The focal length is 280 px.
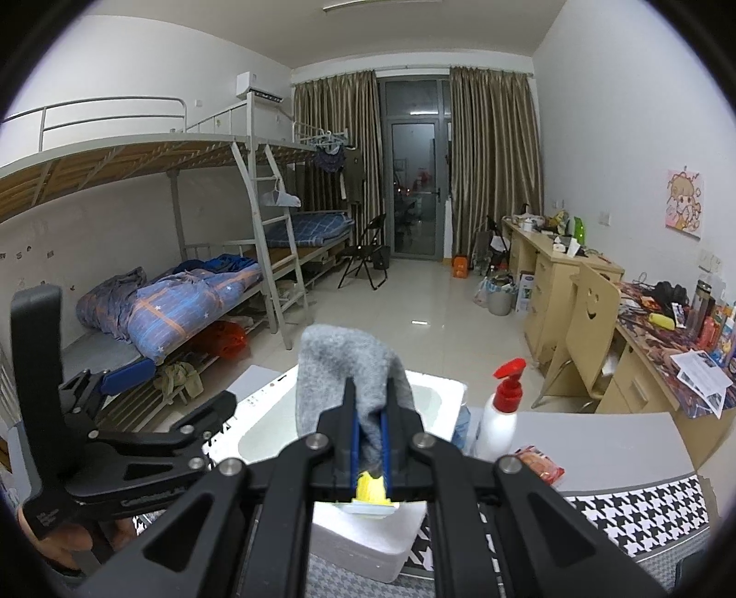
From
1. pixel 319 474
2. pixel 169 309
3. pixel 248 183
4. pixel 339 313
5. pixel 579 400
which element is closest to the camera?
pixel 319 474

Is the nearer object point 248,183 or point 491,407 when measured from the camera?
point 491,407

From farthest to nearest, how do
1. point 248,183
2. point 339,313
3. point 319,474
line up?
point 339,313, point 248,183, point 319,474

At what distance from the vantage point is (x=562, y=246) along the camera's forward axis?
1494mm

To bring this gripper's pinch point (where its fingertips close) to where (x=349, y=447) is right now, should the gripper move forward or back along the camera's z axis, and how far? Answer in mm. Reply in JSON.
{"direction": "back", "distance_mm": 53}

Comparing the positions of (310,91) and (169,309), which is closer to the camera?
(169,309)

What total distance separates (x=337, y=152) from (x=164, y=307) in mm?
2273

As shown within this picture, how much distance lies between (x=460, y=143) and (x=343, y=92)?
1.727m

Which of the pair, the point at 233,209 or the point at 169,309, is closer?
the point at 169,309

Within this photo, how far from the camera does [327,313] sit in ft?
8.165

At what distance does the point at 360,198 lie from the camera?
135.69 inches

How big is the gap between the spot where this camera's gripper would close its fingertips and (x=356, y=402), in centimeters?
2.7

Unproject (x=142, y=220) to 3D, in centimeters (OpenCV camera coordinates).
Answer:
(-183.9, -75.5, 165.4)

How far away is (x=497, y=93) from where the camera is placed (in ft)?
8.048

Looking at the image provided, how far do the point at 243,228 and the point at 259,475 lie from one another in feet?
10.858

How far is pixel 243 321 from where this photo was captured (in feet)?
6.737

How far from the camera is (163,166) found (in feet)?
5.066

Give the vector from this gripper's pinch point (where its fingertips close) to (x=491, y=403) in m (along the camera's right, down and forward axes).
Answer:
(0.123, 0.055, 0.126)

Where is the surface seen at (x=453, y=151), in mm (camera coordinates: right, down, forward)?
(1071, -2040, 3015)

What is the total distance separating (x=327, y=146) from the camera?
2.532 meters

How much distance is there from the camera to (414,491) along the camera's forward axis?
6.4 cm

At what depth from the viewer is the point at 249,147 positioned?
154.2 cm

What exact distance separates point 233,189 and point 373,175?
1782 millimetres

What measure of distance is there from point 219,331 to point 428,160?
3229mm

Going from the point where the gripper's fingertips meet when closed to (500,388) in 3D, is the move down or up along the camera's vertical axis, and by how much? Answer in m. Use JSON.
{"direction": "down", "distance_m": 0.036}

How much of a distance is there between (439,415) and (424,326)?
2036 mm

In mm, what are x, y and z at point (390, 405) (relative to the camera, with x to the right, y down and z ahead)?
(8, 33, 98)
